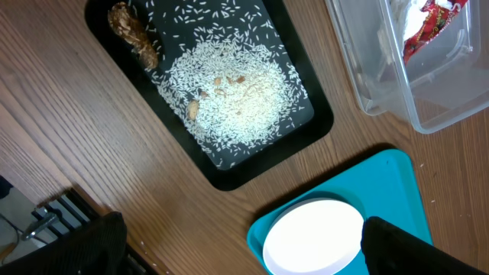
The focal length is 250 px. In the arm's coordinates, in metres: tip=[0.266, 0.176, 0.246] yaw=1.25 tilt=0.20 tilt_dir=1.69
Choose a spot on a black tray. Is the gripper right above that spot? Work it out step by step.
Black tray: pixel (226, 179)
Going straight down, the gripper lands at: (211, 96)
Offset right in the picture ≈ 0.017 m
Offset up in the picture ≈ -0.123 m
Picture right, in the arm's axes = (cos(yaw), sin(yaw)) = (cos(1.25), sin(1.25)) = (0.315, 0.949)
Picture up, in the arm's axes = (-sin(yaw), cos(yaw)) = (-0.949, 0.315)
Move = offset right * picture right + offset up * picture up = 0.017 * (0.315, 0.949) + (-0.123) * (-0.949, 0.315) = (0.122, -0.023) m
Goal = tip + move = (0.266, 0.176) + (0.122, -0.023) = (0.388, 0.153) m
Length of the move = sqrt(0.122^2 + (-0.023)^2) = 0.124 m
Lined up (within 0.02 m)? 0.124 >= 0.02, so no
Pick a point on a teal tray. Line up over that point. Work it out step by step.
Teal tray: pixel (376, 186)
Going straight down, the gripper lands at: (211, 96)
Offset right in the picture ≈ 0.279 m
Offset up in the picture ≈ -0.167 m
Picture right, in the arm's axes = (cos(yaw), sin(yaw)) = (cos(1.25), sin(1.25)) = (0.315, 0.949)
Picture up, in the arm's axes = (-sin(yaw), cos(yaw)) = (-0.949, 0.315)
Move = offset right * picture right + offset up * picture up = 0.279 * (0.315, 0.949) + (-0.167) * (-0.949, 0.315) = (0.246, 0.212) m
Goal = tip + move = (0.266, 0.176) + (0.246, 0.212) = (0.512, 0.388) m
Length of the move = sqrt(0.246^2 + 0.212^2) = 0.325 m
Lined up before moving (within 0.02 m)? 0.325 >= 0.02, so no
